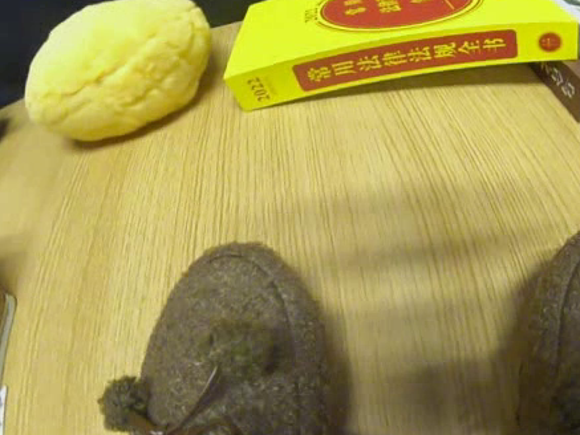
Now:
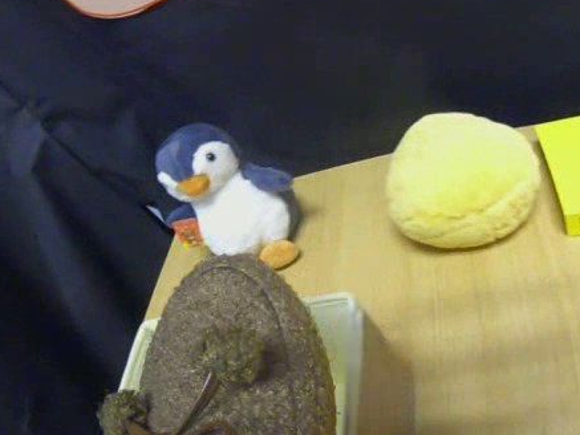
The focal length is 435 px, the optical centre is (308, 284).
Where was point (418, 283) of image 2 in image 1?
[59, 185]
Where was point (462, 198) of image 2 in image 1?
[75, 70]
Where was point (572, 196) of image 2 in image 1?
[243, 56]
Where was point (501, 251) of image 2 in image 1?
[154, 138]
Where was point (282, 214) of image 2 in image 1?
out of view
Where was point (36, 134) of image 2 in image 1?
out of view
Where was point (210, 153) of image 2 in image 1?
out of view
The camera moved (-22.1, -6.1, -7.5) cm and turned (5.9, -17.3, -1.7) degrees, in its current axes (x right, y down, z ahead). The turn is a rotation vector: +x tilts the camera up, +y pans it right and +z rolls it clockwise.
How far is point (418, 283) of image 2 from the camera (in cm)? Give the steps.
Same point in image 1: (59, 185)
Lens distortion: too large to triangulate
Depth ≈ 45.0 cm
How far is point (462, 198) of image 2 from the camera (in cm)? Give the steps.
Same point in image 1: (75, 70)
Lens distortion: too large to triangulate
Depth ≈ 37.5 cm
